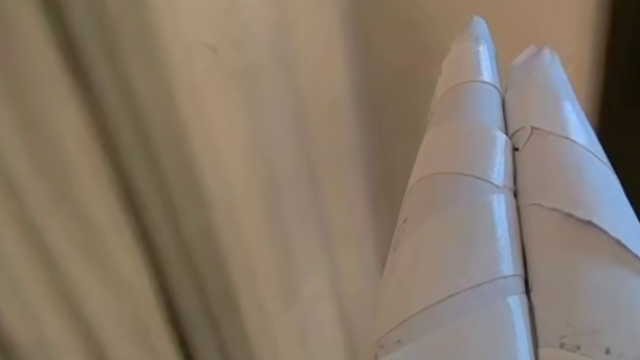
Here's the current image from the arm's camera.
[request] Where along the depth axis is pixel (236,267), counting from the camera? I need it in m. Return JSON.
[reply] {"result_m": 0.625}
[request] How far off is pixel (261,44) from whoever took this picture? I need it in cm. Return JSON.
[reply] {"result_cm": 51.2}
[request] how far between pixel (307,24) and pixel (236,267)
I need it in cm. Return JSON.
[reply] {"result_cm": 22.6}
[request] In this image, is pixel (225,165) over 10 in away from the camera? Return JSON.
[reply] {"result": true}
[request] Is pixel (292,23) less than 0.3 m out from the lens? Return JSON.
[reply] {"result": false}
